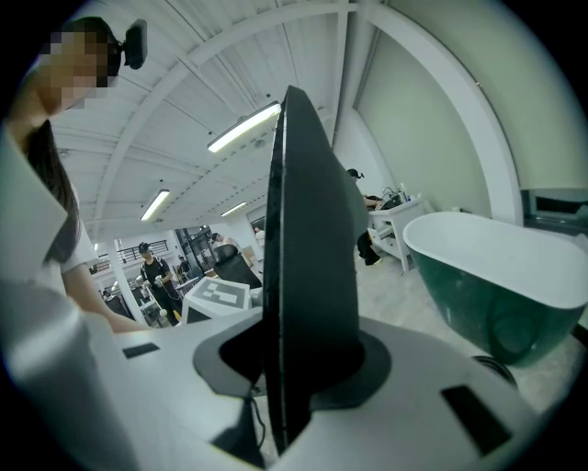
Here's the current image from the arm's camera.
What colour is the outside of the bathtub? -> The outside of the bathtub is dark green.
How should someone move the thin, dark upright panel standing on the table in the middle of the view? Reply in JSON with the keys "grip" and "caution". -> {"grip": "Hold it with both hands, one on each side edge, and keep it upright.", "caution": "Check for attached cables first, and avoid pressing on its broad faces."}
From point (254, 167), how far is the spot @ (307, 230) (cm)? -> Close to 386 cm.
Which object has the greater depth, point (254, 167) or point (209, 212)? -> Probably point (209, 212).
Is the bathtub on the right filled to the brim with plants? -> No, there are no plants filling the bathtub.
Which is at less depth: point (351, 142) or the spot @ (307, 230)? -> The spot @ (307, 230), I think.
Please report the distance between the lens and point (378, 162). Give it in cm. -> Around 184 cm.
